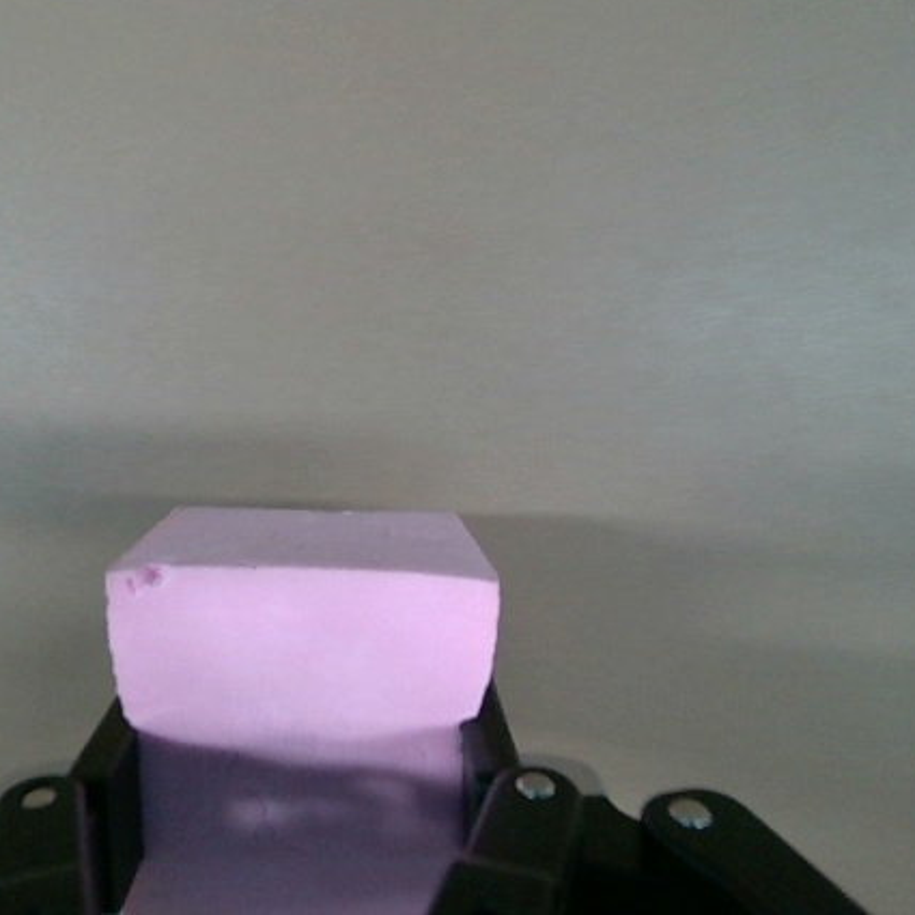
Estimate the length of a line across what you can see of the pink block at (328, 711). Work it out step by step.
True size ≈ 5.7 cm
Edges: (125, 711), (474, 711)
Size in pixels = 474 - 125 = 349 px
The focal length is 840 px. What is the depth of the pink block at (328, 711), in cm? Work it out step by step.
Depth = focal length · true size / size in pixels = 840 · 5.7 / 349 = 13.7 cm
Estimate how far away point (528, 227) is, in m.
0.25
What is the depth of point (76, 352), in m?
0.27
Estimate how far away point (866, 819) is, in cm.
24.1
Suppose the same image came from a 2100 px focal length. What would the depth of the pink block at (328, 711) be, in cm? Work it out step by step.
Depth = focal length · true size / size in pixels = 2100 · 5.7 / 349 = 34.3 cm
